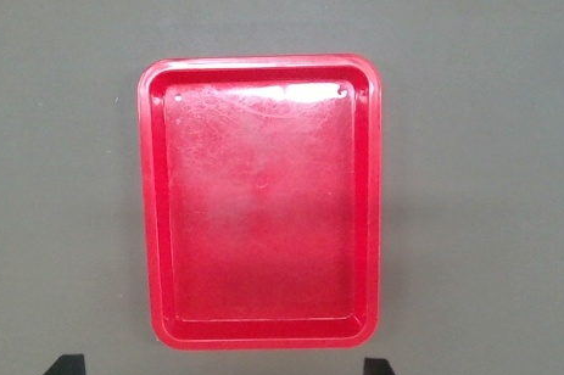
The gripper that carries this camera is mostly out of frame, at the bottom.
From the hand camera's perspective, the tray @ x=261, y=146 is offset from the gripper centerline by 7.3 cm up.
The distance from the camera to the tray @ x=261, y=146 is 54.4 cm.
